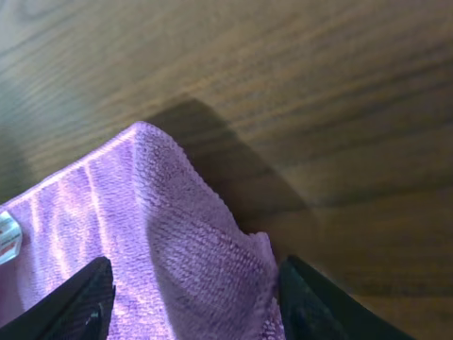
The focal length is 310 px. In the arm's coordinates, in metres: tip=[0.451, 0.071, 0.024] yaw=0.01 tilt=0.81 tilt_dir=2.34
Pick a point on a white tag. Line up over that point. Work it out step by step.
White tag: at (4, 227)
Where the gripper would land: (191, 281)
Gap right in the picture ≈ -0.179 m
Gap up in the picture ≈ 0.009 m
Picture right, in the arm's axes = (cos(yaw), sin(yaw)) = (cos(0.01), sin(0.01)) = (1.000, 0.010)
Picture up, in the arm's axes = (-sin(yaw), cos(yaw)) = (-0.010, 1.000)
Move = gap right × picture right + gap up × picture up = -0.179 × (1.000, 0.010) + 0.009 × (-0.010, 1.000) = (-0.179, 0.007) m
Goal = tip + move = (0.451, 0.071) + (-0.179, 0.007) = (0.272, 0.078) m
Distance to move = √((-0.179)² + 0.007²) = 0.179 m
Lined up before moving (within 0.02 m)? 0.179 ≥ 0.02, so no
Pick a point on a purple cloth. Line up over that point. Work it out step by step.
Purple cloth: at (125, 207)
Where the gripper would land: (191, 281)
Gap right in the picture ≈ -0.056 m
Gap up in the picture ≈ 0.024 m
Picture right, in the arm's axes = (cos(yaw), sin(yaw)) = (cos(0.01), sin(0.01)) = (1.000, 0.010)
Picture up, in the arm's axes = (-sin(yaw), cos(yaw)) = (-0.010, 1.000)
Move = gap right × picture right + gap up × picture up = -0.056 × (1.000, 0.010) + 0.024 × (-0.010, 1.000) = (-0.056, 0.023) m
Goal = tip + move = (0.451, 0.071) + (-0.056, 0.023) = (0.395, 0.094) m
Distance to move = √((-0.056)² + 0.023²) = 0.061 m
Lined up before moving (within 0.02 m)? 0.061 ≥ 0.02, so no
